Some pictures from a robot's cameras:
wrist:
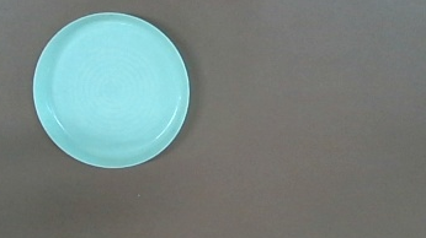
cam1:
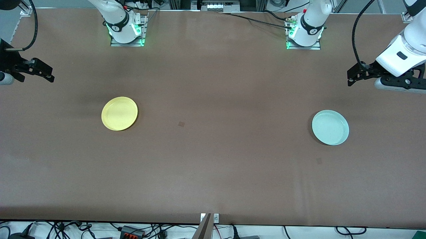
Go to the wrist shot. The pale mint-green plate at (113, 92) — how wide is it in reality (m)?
Approximately 0.187 meters.
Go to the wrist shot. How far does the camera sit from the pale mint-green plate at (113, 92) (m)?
Approximately 0.573 meters.
